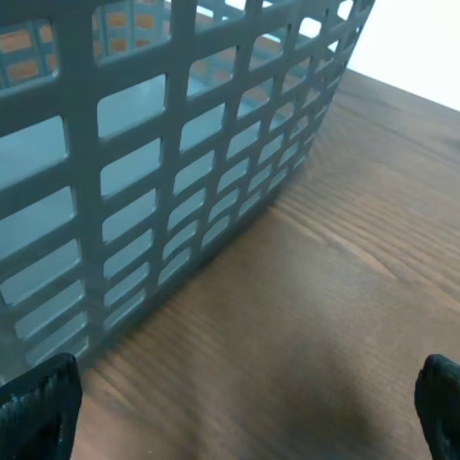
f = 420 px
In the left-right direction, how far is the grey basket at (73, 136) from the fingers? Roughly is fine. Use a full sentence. The left/right gap between the gripper fingers and the grey basket measures 4 cm left.
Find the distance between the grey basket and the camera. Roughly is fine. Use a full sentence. The grey basket lies at roughly 11 cm from the camera.
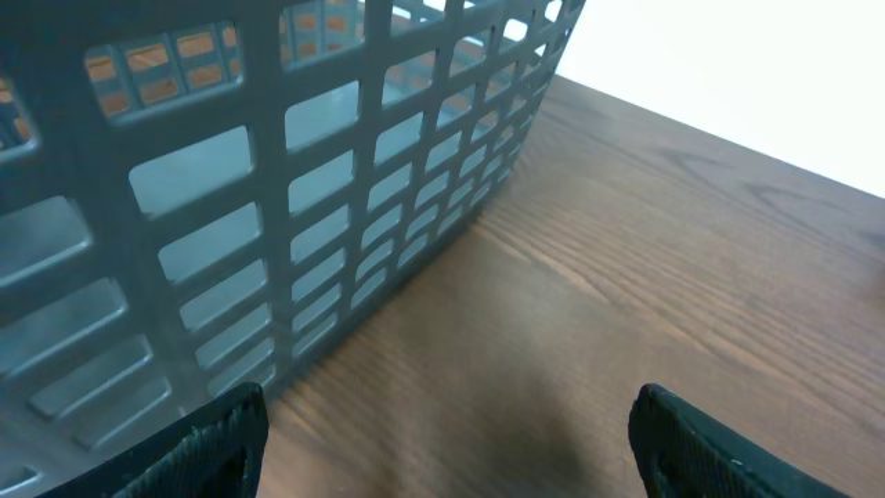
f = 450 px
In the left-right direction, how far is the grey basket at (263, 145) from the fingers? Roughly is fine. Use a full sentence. The left/right gap between the gripper fingers and the grey basket measures 4 cm left.
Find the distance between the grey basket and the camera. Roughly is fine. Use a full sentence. The grey basket lies at roughly 11 cm from the camera.
